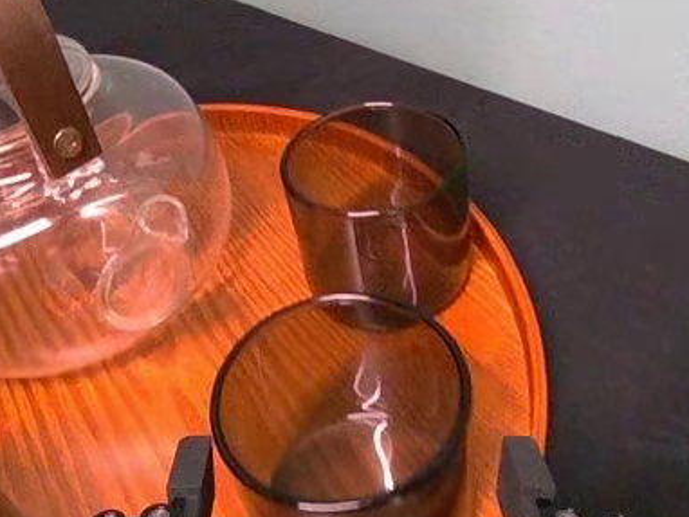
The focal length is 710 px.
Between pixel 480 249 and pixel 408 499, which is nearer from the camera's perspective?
pixel 408 499

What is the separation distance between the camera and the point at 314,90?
417mm

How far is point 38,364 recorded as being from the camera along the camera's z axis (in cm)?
25.4

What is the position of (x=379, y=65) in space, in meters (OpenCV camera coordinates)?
(0.021, -0.117, 0.430)

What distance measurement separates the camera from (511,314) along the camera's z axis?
264mm

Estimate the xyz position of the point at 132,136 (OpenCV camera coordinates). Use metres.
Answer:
(-0.077, -0.044, 0.254)

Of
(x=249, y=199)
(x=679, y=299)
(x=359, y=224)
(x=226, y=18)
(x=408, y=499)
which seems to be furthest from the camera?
(x=226, y=18)

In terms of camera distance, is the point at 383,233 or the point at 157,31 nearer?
the point at 383,233

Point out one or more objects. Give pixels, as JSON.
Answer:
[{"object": "glass", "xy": [345, 426]}]

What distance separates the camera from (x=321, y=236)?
0.25m

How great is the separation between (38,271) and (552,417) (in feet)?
0.59

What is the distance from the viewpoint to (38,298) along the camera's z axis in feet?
0.79

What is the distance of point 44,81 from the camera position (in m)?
0.20

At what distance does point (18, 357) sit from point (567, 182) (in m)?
0.24

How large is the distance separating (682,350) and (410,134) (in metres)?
0.13

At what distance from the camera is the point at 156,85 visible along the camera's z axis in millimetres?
285

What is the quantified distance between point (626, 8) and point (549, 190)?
9.0 cm

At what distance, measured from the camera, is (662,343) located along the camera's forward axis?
254 mm
